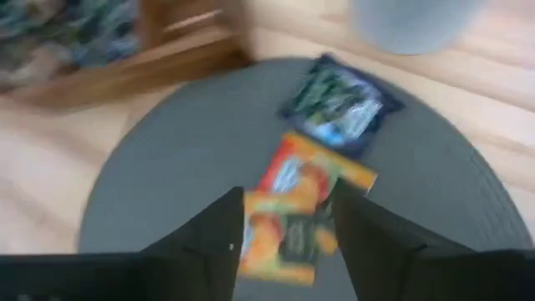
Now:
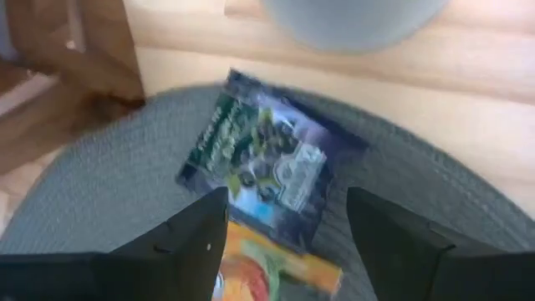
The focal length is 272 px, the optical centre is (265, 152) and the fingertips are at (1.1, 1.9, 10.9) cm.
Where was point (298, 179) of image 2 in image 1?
[361, 119]
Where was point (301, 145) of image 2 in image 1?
[367, 100]
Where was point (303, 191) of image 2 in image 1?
[362, 126]
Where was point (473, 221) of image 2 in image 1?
[461, 161]
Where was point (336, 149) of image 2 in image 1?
[387, 105]
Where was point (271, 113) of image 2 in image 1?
[350, 80]
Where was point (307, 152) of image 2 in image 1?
[369, 105]
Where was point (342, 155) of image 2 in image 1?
[389, 110]
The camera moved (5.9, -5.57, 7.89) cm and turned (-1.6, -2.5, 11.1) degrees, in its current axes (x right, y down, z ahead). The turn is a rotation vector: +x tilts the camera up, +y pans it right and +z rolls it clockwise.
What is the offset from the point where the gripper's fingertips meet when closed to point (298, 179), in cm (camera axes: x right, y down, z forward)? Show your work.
Same point in image 1: (361, 119)
Lens distortion: small
Without the rotation = (361, 119) rotated by (1.6, 2.5, -11.1) degrees = (366, 91)
Parallax in y = 91 - 179 = -88 px
Pixels from centre = 91 - 152 = -61 px
Depth = (focal length * move down - pixels from centre * move ahead) / parallax = (272 * (-5.57) - (-61) * 7.89) / (-88) = (-1515.04 - (-481.29)) / (-88) = -1033.75 / (-88) = 11.7 cm
Right of the camera = (x - centre x) * depth / focal length = (298 - 265) * 11.7 / 272 = 1.4 cm
Down from the camera = (y - centre y) * depth / focal length = (179 - 152) * 11.7 / 272 = 1.2 cm
Offset = (right, down, depth) - fingertips = (1.4, 1.2, 11.7) - (1.1, 1.9, 10.9) = (0.3, -0.7, 0.8) cm
Between the fingers? maybe
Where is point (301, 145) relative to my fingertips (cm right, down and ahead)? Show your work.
Same point in image 1: (367, 100)
Lens distortion: small
Without the rotation = (367, 100) rotated by (1.6, 2.5, -11.1) degrees = (368, 71)
Parallax in y = 71 - 145 = -74 px
Pixels from centre = 71 - 152 = -81 px
Depth = (focal length * move down - pixels from centre * move ahead) / parallax = (272 * (-5.57) - (-81) * 7.89) / (-74) = (-1515.04 - (-639.09)) / (-74) = -875.95 / (-74) = 11.8 cm
Right of the camera = (x - centre x) * depth / focal length = (301 - 265) * 11.8 / 272 = 1.6 cm
Down from the camera = (y - centre y) * depth / focal length = (145 - 152) * 11.8 / 272 = -0.3 cm
Offset = (right, down, depth) - fingertips = (1.6, -0.3, 11.8) - (1.1, 1.9, 10.9) = (0.5, -2.2, 0.9) cm
Between the fingers? no
